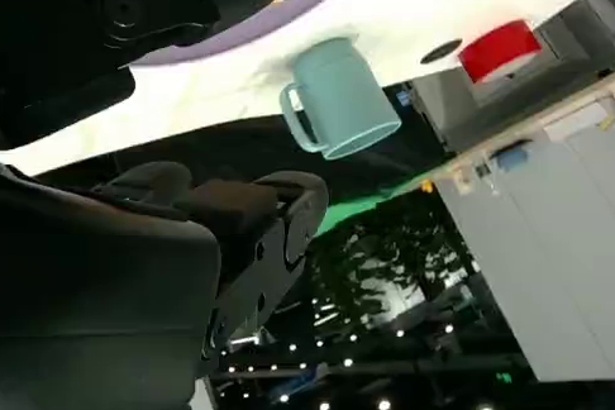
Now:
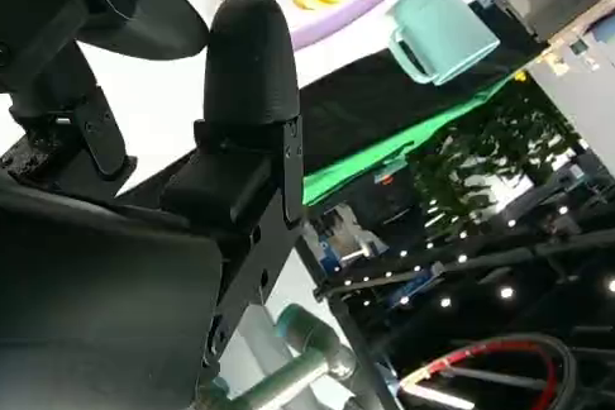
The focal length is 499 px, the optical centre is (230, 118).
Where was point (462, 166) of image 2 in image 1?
[362, 267]
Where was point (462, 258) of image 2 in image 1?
[348, 362]
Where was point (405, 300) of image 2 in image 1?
[285, 398]
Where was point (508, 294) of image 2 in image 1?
[385, 407]
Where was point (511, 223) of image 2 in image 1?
[400, 333]
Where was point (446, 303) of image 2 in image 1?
[324, 407]
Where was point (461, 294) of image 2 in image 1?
[340, 400]
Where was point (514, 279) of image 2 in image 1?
[393, 392]
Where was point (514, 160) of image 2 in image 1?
[411, 270]
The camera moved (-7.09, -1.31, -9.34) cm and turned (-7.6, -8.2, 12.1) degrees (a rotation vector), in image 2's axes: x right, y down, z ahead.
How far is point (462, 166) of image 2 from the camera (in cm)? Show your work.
Same point in image 1: (362, 267)
Lens distortion: small
Corrected for the turn = (362, 267) rotated by (7.6, 8.2, -12.1) degrees = (459, 165)
Disparity in x = 459 − 462 = -3 px, too small to triangulate
Depth by eye ≈ 409.2 cm
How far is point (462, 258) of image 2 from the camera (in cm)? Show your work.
Same point in image 1: (348, 362)
Lens distortion: small
Corrected for the turn = (348, 362) rotated by (7.6, 8.2, -12.1) degrees = (461, 258)
Disparity in x = 461 − 462 = -1 px, too small to triangulate
Depth by eye ≈ 482.6 cm
